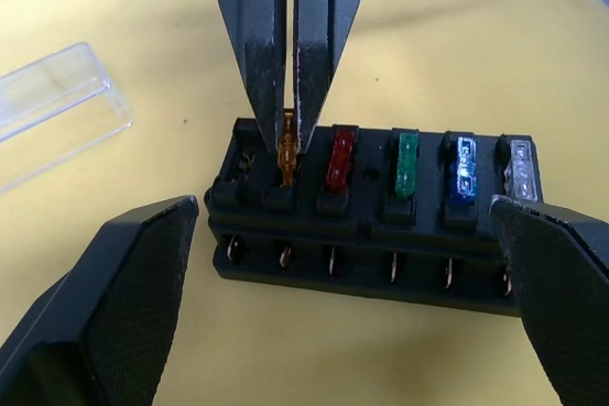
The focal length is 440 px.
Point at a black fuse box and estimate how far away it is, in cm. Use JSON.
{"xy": [366, 241], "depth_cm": 11.8}
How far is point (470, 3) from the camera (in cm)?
21.2
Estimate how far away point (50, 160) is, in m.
0.175
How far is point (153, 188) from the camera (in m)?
0.161
